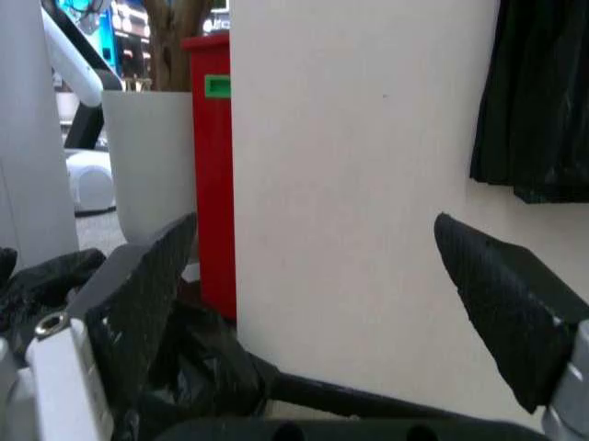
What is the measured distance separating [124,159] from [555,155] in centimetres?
94.8

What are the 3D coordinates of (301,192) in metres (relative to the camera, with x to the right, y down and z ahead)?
(0.015, -0.042, 0.559)

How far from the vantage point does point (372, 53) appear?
1.584ft

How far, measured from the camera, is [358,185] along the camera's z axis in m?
0.530

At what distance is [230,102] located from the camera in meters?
0.704

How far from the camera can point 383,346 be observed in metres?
0.581

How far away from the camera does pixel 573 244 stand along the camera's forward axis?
1.532 ft

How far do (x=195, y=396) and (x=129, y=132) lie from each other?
600mm

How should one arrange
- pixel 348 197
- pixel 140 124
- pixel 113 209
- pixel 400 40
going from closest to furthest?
pixel 400 40, pixel 348 197, pixel 140 124, pixel 113 209

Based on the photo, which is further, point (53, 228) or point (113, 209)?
point (113, 209)

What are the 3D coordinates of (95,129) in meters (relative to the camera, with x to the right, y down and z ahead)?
(-1.140, -0.403, 1.702)

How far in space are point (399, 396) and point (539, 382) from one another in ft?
1.910

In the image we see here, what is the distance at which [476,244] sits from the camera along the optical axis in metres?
0.101

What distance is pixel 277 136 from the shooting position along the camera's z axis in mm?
548

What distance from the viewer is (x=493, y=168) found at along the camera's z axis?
0.451 m

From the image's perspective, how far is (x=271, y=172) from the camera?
564 mm

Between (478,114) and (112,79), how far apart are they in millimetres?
1845

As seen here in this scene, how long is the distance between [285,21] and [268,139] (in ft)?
0.498

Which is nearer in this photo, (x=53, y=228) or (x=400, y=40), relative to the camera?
(x=400, y=40)

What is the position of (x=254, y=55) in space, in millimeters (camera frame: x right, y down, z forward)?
(-69, -222, 528)

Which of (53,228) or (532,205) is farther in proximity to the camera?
(53,228)

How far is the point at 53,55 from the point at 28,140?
1.051m

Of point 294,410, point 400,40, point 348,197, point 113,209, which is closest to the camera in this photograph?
point 400,40
